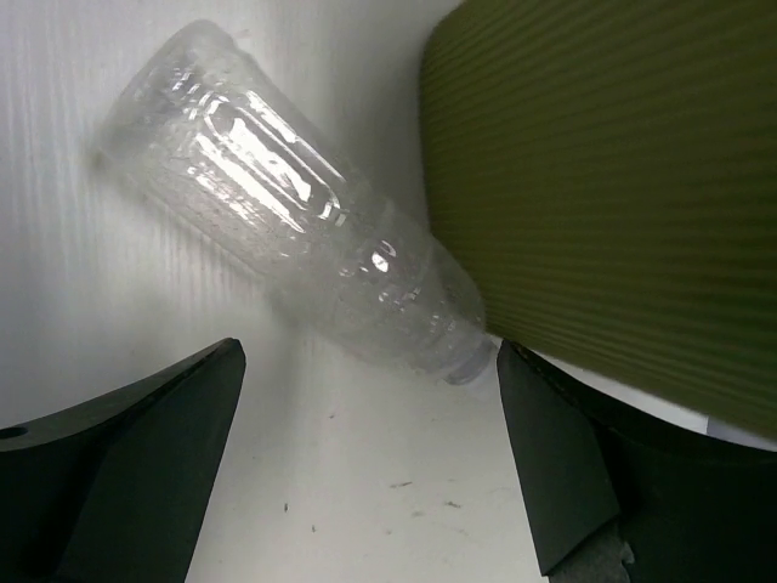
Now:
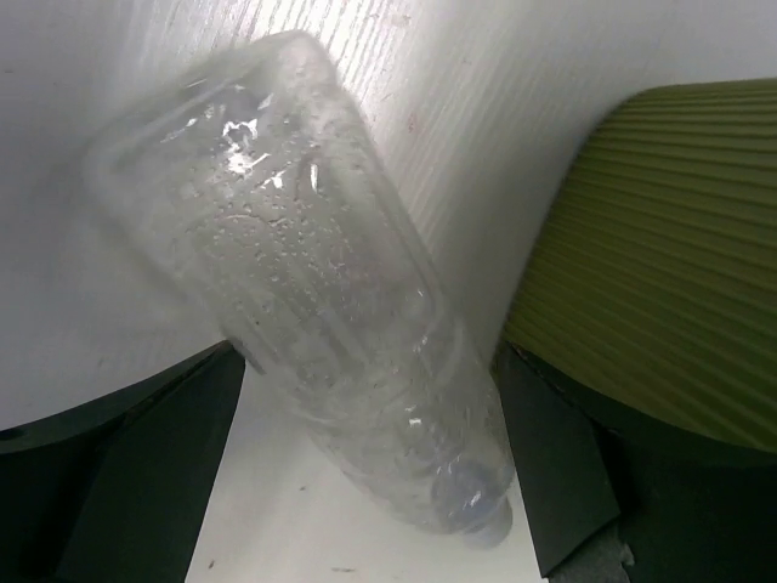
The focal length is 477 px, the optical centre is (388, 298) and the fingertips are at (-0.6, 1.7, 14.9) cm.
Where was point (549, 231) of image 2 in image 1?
[429, 150]
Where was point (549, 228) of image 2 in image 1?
[428, 148]
